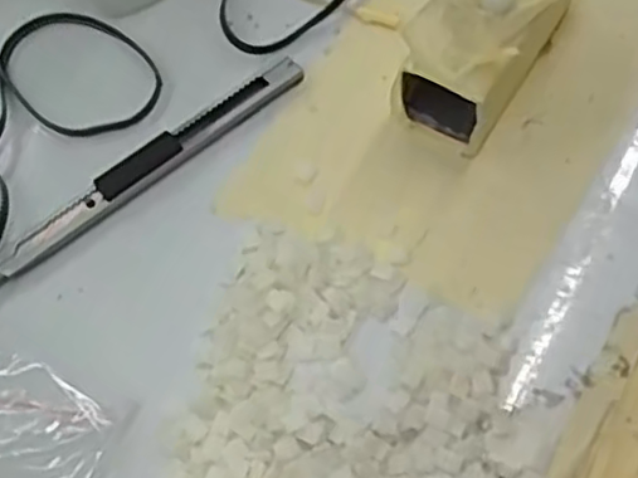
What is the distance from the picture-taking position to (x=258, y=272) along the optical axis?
27.1 centimetres

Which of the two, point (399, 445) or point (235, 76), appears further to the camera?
point (235, 76)

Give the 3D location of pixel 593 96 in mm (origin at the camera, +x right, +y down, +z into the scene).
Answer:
(98, -51, 298)

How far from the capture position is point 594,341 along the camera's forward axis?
257 millimetres

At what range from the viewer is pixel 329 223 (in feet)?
0.925

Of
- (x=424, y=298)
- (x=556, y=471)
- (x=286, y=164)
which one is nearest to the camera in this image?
(x=556, y=471)

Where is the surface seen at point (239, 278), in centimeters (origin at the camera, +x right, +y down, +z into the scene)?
(-2.6, 1.3, 27.1)

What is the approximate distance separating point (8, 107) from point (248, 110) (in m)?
0.091

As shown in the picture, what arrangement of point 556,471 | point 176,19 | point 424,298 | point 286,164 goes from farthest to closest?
point 176,19 → point 286,164 → point 424,298 → point 556,471

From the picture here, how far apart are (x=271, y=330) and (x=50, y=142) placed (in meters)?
0.113

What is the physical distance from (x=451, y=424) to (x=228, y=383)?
6.9 cm

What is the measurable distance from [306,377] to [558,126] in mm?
127

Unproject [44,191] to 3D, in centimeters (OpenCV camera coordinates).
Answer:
(-9.7, -1.7, 29.3)

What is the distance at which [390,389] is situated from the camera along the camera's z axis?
25.2 centimetres

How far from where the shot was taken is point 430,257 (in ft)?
0.898

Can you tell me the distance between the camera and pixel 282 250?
0.275 meters

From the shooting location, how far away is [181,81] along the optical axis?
12.27 inches

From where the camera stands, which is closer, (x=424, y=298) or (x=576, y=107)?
(x=424, y=298)

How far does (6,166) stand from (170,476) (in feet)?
0.434

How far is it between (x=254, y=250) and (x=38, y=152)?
92mm

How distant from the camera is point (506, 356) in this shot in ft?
0.840

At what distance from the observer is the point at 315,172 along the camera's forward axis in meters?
0.293

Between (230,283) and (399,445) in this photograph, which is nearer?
(399,445)
